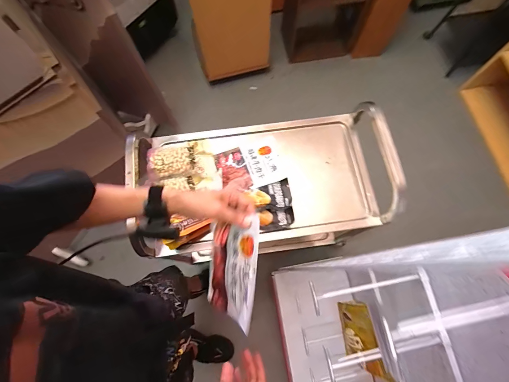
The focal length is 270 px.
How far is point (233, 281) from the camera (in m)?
0.487
